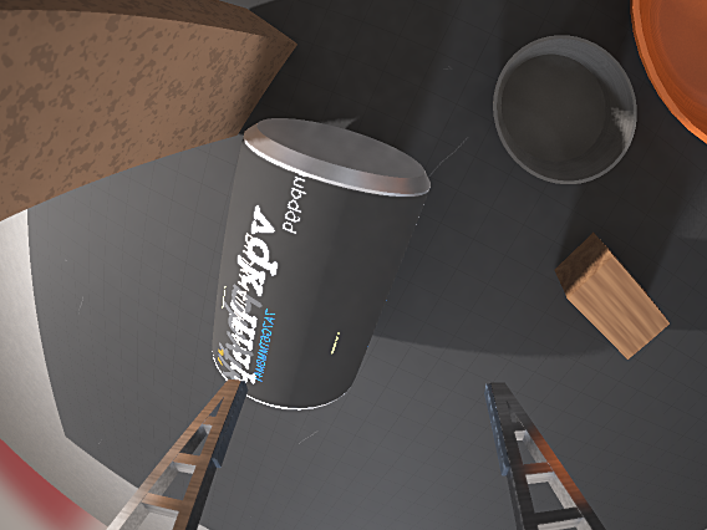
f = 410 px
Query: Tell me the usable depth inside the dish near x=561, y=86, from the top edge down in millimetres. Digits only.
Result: 23
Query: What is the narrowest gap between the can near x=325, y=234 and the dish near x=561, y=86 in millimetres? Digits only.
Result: 32
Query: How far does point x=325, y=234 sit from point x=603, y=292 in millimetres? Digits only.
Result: 121
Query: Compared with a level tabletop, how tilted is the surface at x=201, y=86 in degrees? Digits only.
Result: 90
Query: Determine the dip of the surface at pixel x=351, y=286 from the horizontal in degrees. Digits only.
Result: 39
